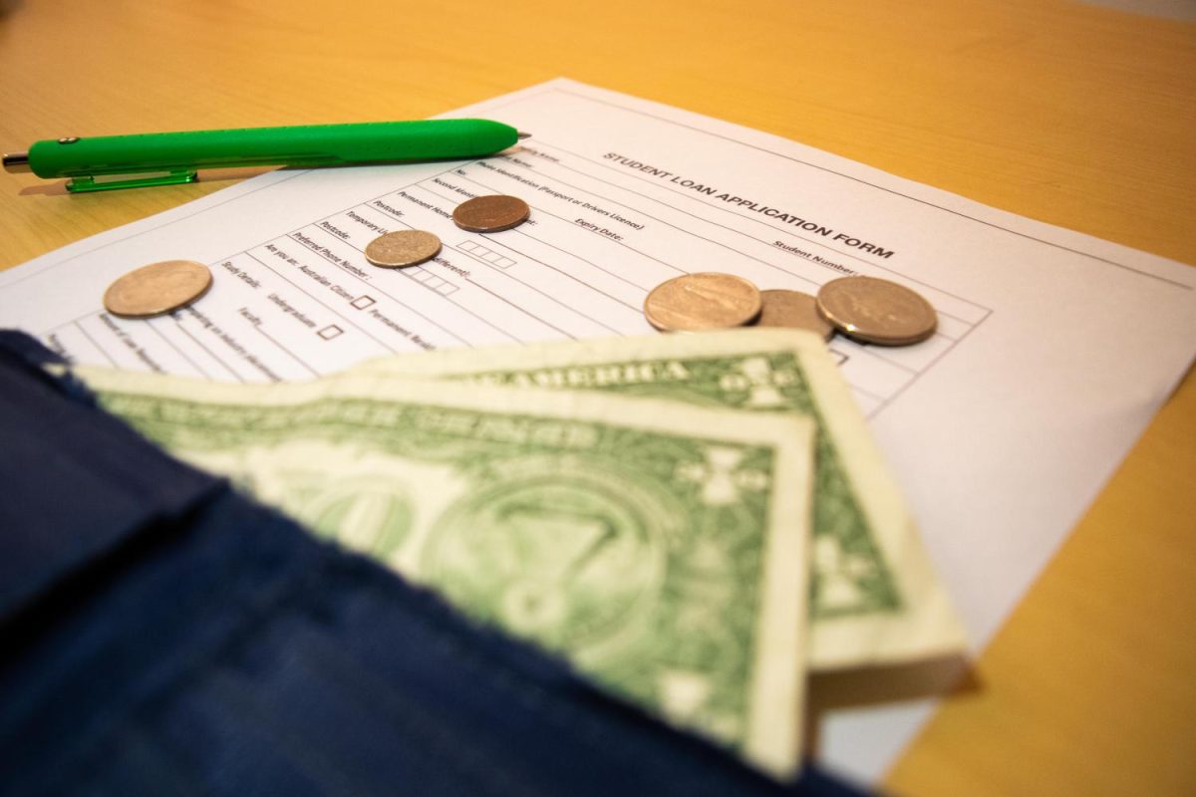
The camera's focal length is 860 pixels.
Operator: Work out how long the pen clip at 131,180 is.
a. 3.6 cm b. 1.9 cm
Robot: a.
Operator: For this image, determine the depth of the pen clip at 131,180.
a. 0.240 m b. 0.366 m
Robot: a.
